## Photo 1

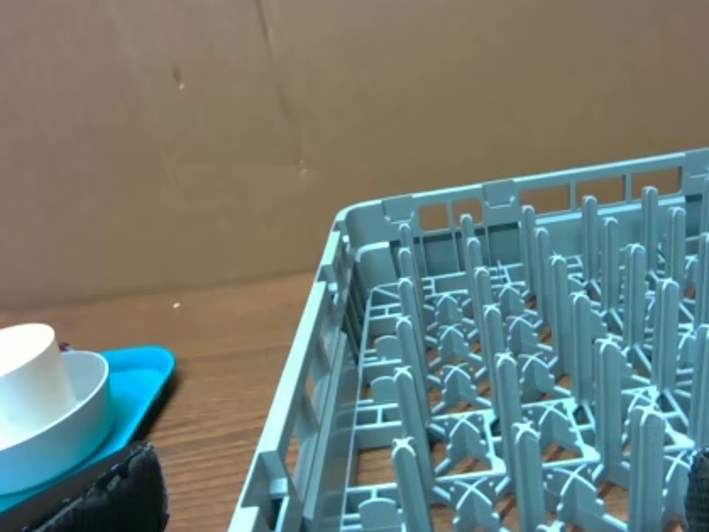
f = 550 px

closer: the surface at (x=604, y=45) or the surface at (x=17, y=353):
The surface at (x=17, y=353).
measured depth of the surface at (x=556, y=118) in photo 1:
55 centimetres.
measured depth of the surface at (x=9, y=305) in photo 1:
74 centimetres.
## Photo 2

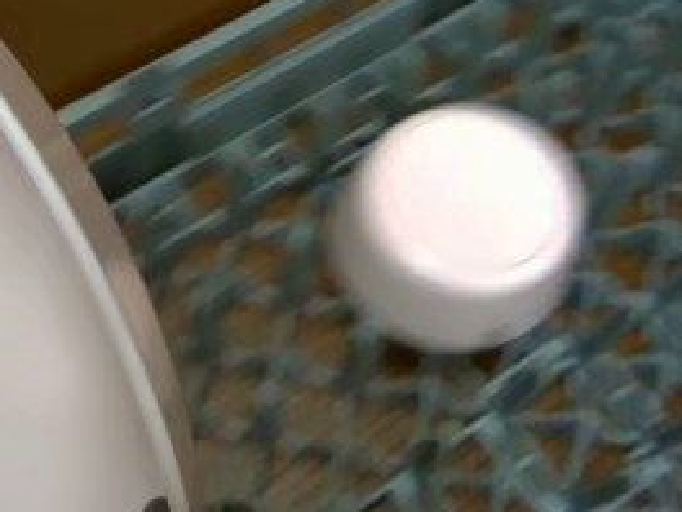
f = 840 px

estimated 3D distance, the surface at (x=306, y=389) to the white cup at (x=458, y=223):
11 centimetres.
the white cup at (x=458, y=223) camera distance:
39 centimetres.
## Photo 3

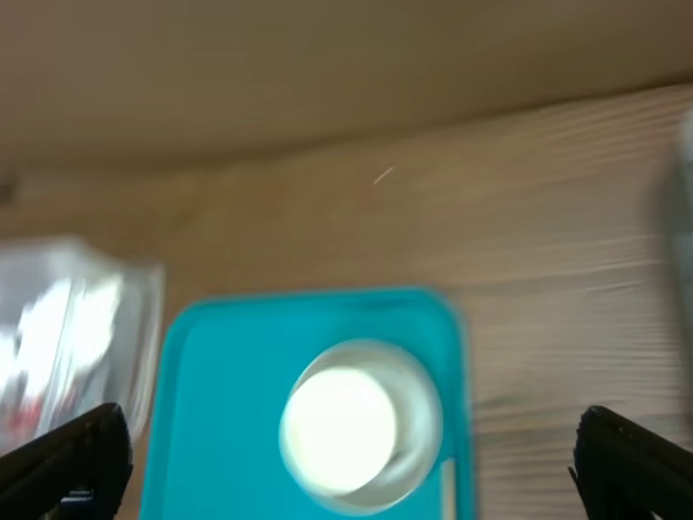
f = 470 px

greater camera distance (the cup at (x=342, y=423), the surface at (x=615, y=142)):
The surface at (x=615, y=142).
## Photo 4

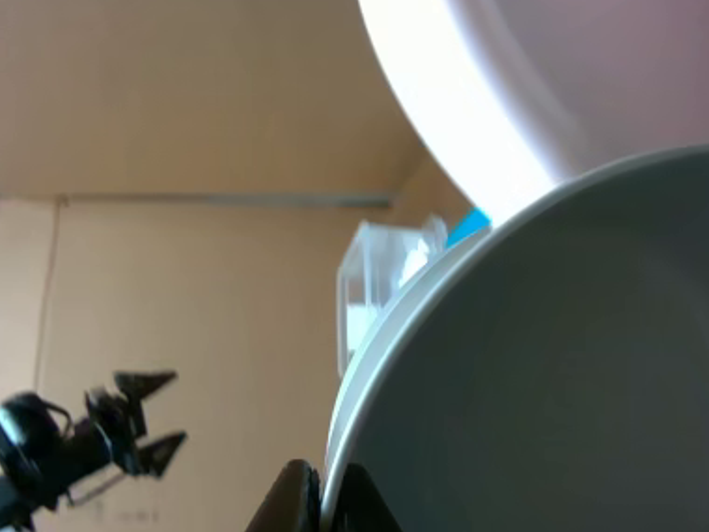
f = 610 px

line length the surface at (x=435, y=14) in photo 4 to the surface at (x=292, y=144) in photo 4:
82 centimetres.
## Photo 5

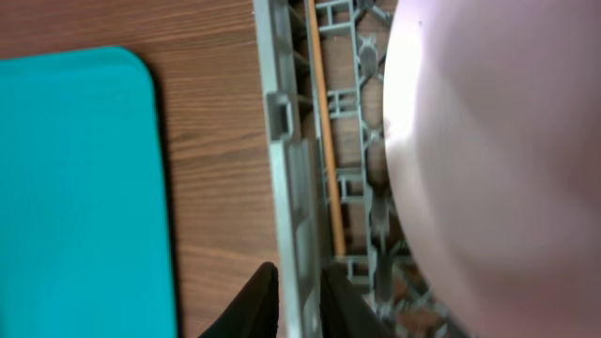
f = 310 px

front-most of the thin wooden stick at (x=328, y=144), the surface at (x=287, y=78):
The surface at (x=287, y=78).
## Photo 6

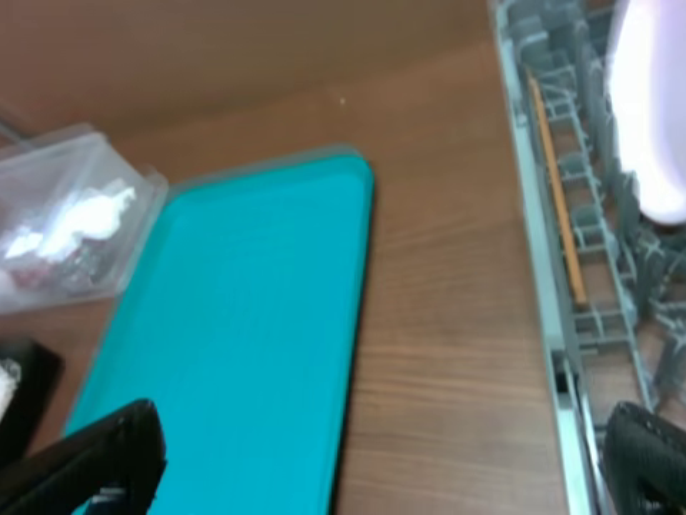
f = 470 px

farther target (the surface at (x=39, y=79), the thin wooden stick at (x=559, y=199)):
The surface at (x=39, y=79).
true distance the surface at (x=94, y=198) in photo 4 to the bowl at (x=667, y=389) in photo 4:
125 centimetres.
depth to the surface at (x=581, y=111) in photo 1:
54 centimetres.
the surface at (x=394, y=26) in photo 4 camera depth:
15 centimetres.
